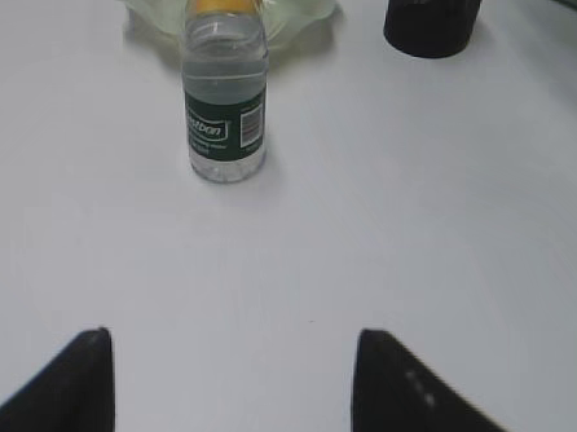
(1) Project the fingertip-to-bottle vector onto the approach axis: how long is it? In millimetres, please. Roughly is fine. Format: JSON
Solution: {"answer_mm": 305}
(2) Does the ray from the fingers go within 18mm of the bottle? Format: JSON
Solution: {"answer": false}
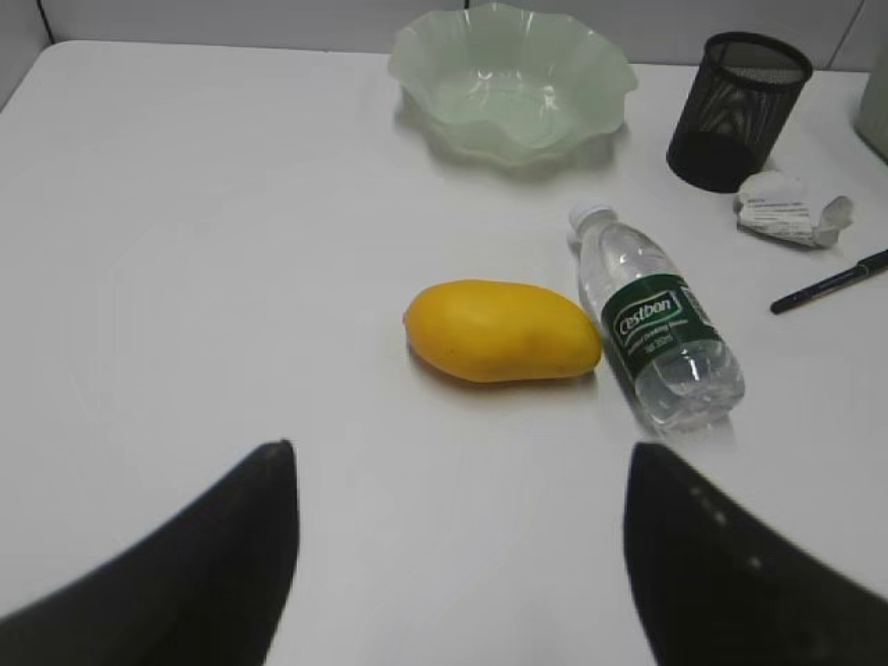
(3) Project the fingertip-to-mango vector onto the approach axis: how long is it? In millimetres, please. Roughly is fine. Format: JSON
Solution: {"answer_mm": 263}
(4) Does the ray from the fingers go within 40mm of the mango? Format: JSON
Solution: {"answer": false}
